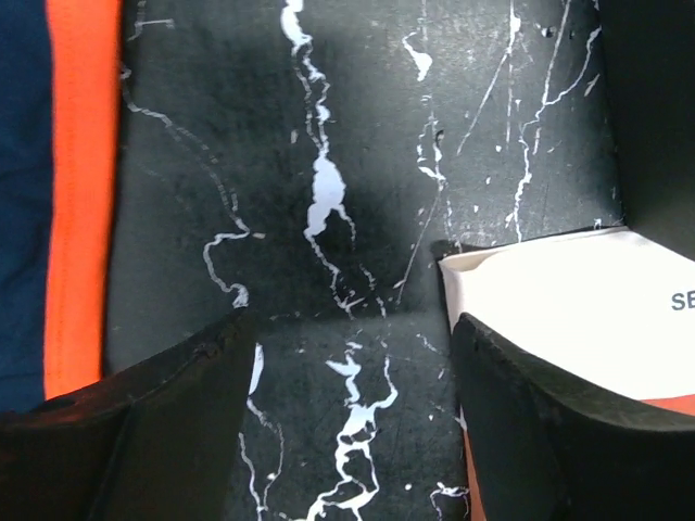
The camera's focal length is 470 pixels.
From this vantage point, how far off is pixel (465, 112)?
The depth is 15.4 cm.
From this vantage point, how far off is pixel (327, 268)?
The depth is 17.3 cm.
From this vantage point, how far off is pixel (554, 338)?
The depth is 18.5 cm.
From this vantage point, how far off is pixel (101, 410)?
The depth is 7.1 cm.
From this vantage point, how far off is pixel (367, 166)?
The depth is 16.0 cm.
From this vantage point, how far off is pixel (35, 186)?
The depth is 15.4 cm.
